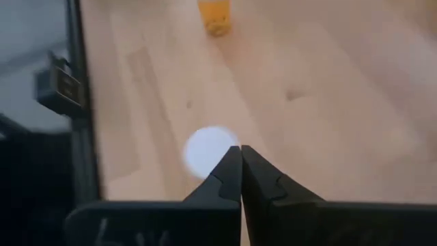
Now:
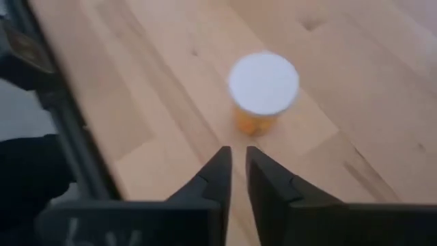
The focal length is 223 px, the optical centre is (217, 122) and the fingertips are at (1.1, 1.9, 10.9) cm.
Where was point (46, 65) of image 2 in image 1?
[79, 99]
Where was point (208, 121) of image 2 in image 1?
[184, 161]
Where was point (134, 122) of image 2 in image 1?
[130, 153]
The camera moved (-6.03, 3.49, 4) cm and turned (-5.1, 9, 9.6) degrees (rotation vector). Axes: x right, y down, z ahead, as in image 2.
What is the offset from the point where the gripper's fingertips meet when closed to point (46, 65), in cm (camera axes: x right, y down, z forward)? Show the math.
In image 1: (79, 99)
Lens distortion: small
Without the rotation = (79, 99) rotated by (5.1, -9, -9.6) degrees = (19, 104)
Shift in y = 104 - 65 = 39 px
Pixels from centre = 104 - 122 = -18 px
Depth = (focal length * move down - pixels from centre * move ahead) / shift = (223 * 3.49 - (-18) * 4) / 39 = (778.27 - (-72)) / 39 = 850.27 / 39 = 21.8 cm
Right of the camera: about -17.0 cm
Down from the camera: about -5.7 cm
From the fingertips = (right, down, depth) - fingertips = (-17.0, -5.7, 21.8) - (1.1, 1.9, 10.9) = (-18.1, -7.6, 10.9) cm
Is that point where the fingertips would close? no
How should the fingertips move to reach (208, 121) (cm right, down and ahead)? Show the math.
In image 1: (184, 161)
Lens distortion: small
Without the rotation = (184, 161) rotated by (5.1, -9, -9.6) degrees = (153, 150)
Shift in x = 153 - 208 = -55 px
Pixels from centre = 153 - 217 = -64 px
Depth = (focal length * move right - pixels from centre * move ahead) / shift = (223 * (-6.03) - (-64) * 4) / (-55) = (-1344.69 - (-256)) / (-55) = -1088.69 / (-55) = 19.8 cm
Right of the camera = (x - centre x) * depth / focal length = (208 - 217) * 19.8 / 223 = -0.8 cm
Down from the camera = (y - centre y) * depth / focal length = (121 - 122) * 19.8 / 223 = -0.1 cm
From the fingertips = (right, down, depth) - fingertips = (-0.8, -0.1, 19.8) - (1.1, 1.9, 10.9) = (-1.9, -2.0, 8.9) cm
Is that point where the fingertips would close? no
